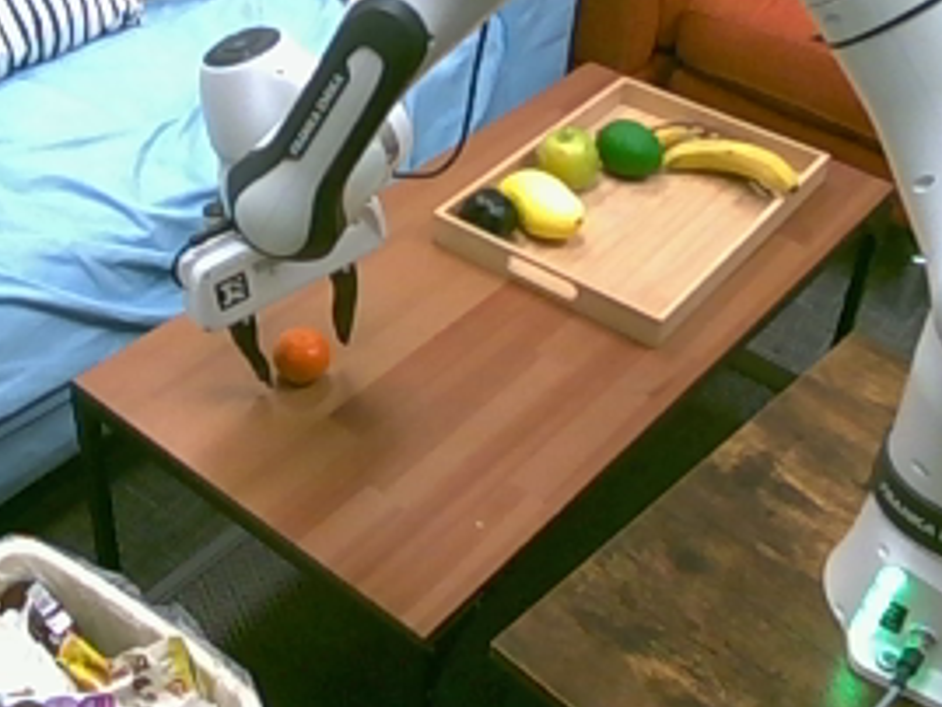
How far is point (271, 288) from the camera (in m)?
1.248
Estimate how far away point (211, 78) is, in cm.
112.6
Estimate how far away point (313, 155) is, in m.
1.015
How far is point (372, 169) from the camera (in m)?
1.086
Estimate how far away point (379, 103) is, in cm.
97.4
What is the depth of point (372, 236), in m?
1.287
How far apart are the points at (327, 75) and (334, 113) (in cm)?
2.9
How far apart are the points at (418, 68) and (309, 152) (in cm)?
10.9
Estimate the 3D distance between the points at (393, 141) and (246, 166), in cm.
12.8
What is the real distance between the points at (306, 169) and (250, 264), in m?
0.223
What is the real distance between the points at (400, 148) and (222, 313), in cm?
23.3
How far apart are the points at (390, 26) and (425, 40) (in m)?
0.026
